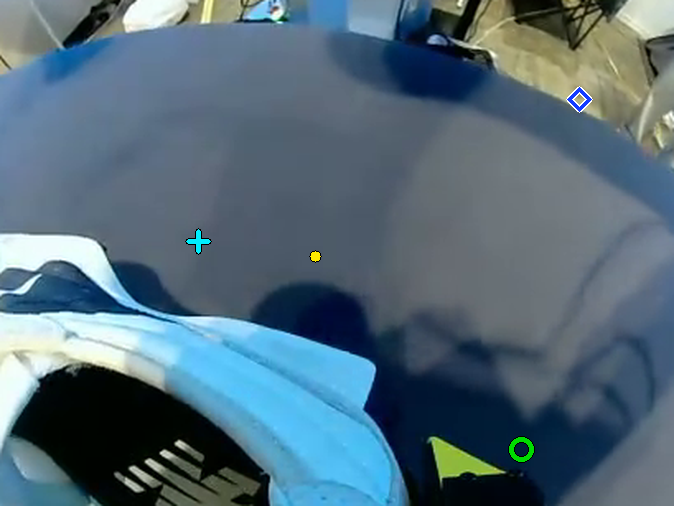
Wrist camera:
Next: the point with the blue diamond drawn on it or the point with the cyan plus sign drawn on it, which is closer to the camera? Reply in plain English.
Comparing the point with the blue diamond drawn on it with the point with the cyan plus sign drawn on it, the nearer to the camera is the point with the cyan plus sign drawn on it.
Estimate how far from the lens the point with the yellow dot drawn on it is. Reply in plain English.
The distance from the camera to the point with the yellow dot drawn on it is 22.1 cm.
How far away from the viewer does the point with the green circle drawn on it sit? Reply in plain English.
The range from the camera to the point with the green circle drawn on it is 18.1 cm.
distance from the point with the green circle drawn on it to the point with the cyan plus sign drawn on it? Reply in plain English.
As the crow flies, the point with the green circle drawn on it to the point with the cyan plus sign drawn on it is 26.0 cm.
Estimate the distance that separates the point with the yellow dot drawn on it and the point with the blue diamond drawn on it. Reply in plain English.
The actual distance between the point with the yellow dot drawn on it and the point with the blue diamond drawn on it is close to 167.8 cm.
